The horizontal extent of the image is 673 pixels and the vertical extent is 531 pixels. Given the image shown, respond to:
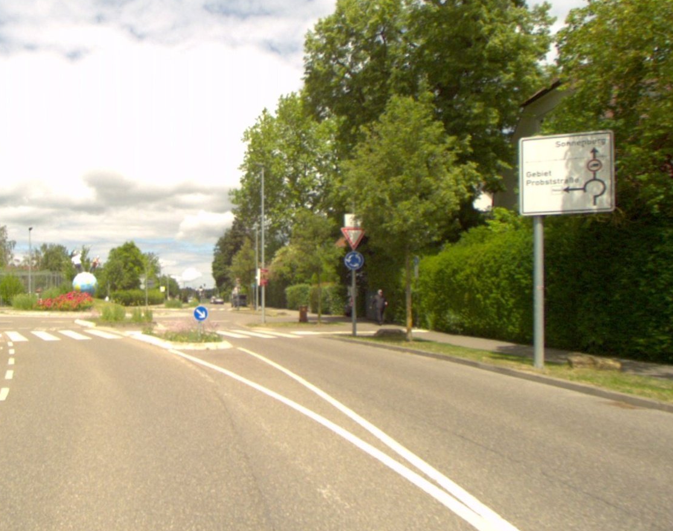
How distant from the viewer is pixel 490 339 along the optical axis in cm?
2039

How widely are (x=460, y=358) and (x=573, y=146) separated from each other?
4.81 meters

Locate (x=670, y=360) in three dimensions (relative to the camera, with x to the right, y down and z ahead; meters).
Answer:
(6.68, 2.09, 14.14)

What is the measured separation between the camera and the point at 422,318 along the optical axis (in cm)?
2596

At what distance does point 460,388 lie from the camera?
1017 cm

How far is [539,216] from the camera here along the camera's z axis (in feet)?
39.8

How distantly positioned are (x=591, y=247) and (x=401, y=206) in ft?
15.1

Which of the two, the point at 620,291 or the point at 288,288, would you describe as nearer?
the point at 620,291

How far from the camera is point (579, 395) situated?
390 inches

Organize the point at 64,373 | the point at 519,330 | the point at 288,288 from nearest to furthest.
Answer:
the point at 64,373 < the point at 519,330 < the point at 288,288

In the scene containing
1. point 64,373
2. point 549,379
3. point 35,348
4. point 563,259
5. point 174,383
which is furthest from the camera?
point 563,259

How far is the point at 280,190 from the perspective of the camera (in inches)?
2540

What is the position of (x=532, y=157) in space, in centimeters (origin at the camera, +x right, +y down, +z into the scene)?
(346, -203, 1223)

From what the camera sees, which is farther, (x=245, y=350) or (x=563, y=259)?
(x=563, y=259)

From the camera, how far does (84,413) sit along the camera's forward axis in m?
6.71

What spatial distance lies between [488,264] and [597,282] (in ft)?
16.8

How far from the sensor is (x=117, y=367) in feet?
35.3

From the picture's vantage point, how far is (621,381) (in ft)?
37.3

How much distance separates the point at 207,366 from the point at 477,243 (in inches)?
560

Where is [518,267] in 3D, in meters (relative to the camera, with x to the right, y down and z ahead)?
(5.09, 0.12, 19.04)

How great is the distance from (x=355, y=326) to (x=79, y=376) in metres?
17.9

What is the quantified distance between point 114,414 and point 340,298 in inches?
1325

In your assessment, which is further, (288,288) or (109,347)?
(288,288)
